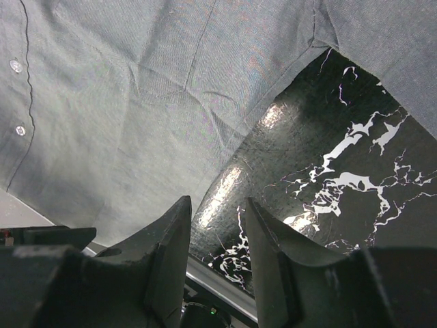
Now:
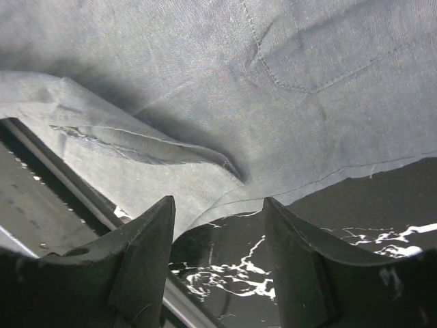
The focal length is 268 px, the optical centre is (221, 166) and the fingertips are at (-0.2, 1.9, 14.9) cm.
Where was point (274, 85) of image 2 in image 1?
[157, 98]
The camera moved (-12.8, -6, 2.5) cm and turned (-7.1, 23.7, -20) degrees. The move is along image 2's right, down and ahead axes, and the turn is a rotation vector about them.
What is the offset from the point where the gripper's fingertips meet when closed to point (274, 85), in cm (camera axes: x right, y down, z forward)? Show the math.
Match in image 1: (157, 98)
Lens distortion: small
Corrected for the turn = (157, 98) rotated by (7.1, -23.7, 20) degrees = (58, -1)
Shift in x = 58 - 274 = -216 px
Pixels from centre = 58 - 221 = -163 px
Depth = (focal length × move right - pixels from centre × move ahead) / shift = (268 × (-12.8) - (-163) × 2.5) / (-216) = (-3430.4 - (-407.5)) / (-216) = -3022.9 / (-216) = 14.0 cm
Right of the camera = (x - centre x) × depth / focal length = (274 - 221) × 14.0 / 268 = 2.8 cm
Down from the camera = (y - centre y) × depth / focal length = (85 - 166) × 14.0 / 268 = -4.2 cm
Offset = (right, down, depth) - fingertips = (2.8, -4.2, 14.0) - (-0.2, 1.9, 14.9) = (3.0, -6.1, -0.9) cm
Between the fingers? no
